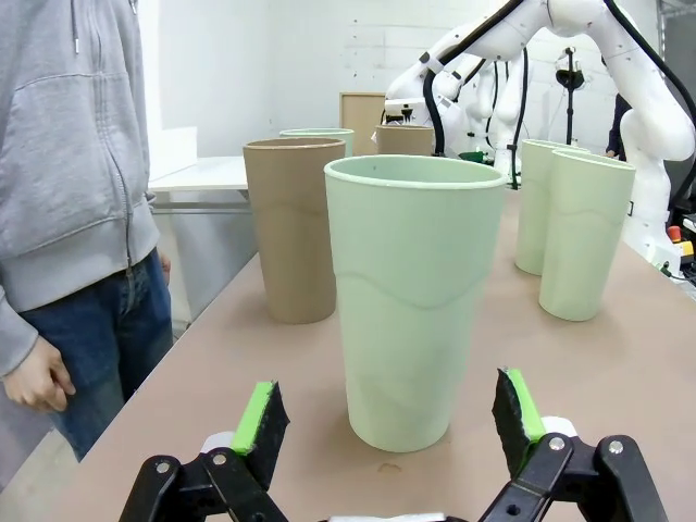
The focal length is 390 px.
Q: Compute the depth of the point at (x=446, y=247) in camera coordinates.
A: Roughly 6.4 in
Q: Could you check if the point at (x=188, y=320) is closer to the camera than 200 in?
A: Yes
Q: Depth estimate for the point at (x=671, y=148), please.
A: Roughly 23.0 in
